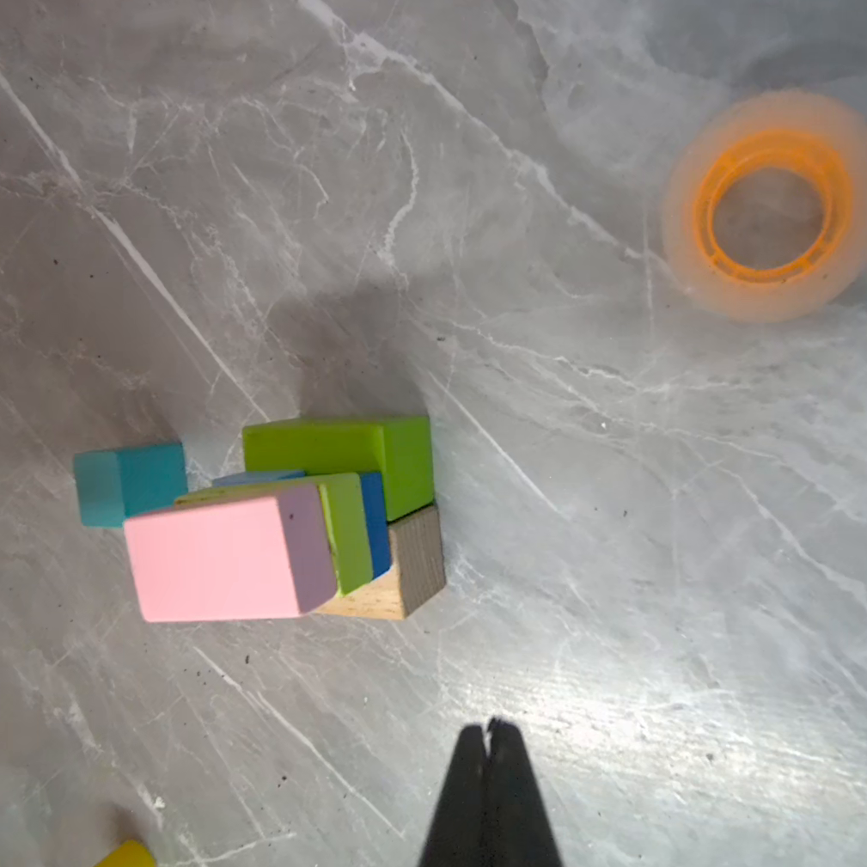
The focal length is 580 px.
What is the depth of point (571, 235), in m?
0.181
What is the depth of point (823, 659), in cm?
16.4
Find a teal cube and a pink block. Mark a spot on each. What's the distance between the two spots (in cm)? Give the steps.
Teal cube: pixel (132, 480), depth ≈ 24.1 cm
Pink block: pixel (235, 559), depth ≈ 14.9 cm
Difference across the image ≈ 8.4 cm
Depth difference = 24.1 - 14.9 = 9.2 cm
Distance = √(difference across the image² + depth difference²) = √(8.4² + 9.2²) = 12.5 cm
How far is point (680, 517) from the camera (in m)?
0.176
